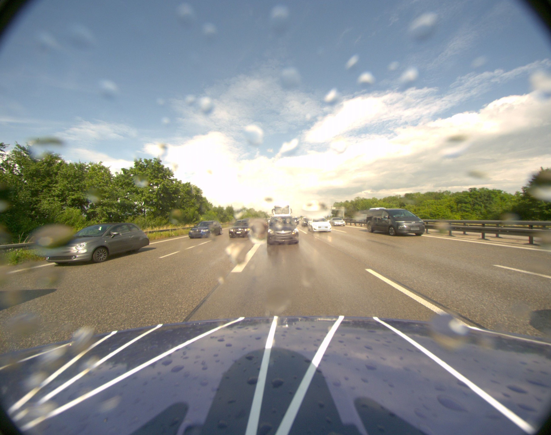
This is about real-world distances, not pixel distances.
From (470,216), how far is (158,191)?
7260cm

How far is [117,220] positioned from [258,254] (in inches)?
867

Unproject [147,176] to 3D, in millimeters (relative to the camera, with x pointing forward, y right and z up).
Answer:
(22423, -14967, 5031)

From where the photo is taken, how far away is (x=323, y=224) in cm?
1843

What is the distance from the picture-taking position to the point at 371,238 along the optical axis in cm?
1304

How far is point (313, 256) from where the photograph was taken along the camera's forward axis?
7.97 m

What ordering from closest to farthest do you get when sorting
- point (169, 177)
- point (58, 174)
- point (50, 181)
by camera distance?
1. point (50, 181)
2. point (58, 174)
3. point (169, 177)

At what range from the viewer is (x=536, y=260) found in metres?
6.30

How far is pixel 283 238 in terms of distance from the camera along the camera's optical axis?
10719mm

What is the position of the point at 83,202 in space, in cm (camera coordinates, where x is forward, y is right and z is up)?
(1824, -1824, 164)

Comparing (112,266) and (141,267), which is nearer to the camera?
(141,267)

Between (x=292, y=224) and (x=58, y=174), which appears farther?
(x=58, y=174)

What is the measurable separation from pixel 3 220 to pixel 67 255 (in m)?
6.46

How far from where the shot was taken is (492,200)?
197 ft

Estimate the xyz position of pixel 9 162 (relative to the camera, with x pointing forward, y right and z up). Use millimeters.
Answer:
(14957, -20616, 4400)

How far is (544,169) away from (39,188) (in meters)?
58.7

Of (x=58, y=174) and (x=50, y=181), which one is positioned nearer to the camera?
(x=50, y=181)

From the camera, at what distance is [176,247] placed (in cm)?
1172

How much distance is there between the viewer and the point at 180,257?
861 cm

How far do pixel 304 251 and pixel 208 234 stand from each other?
364 inches

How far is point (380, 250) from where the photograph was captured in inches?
343

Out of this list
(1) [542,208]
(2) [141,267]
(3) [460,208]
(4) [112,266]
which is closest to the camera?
(2) [141,267]

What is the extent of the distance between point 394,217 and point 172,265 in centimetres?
1544
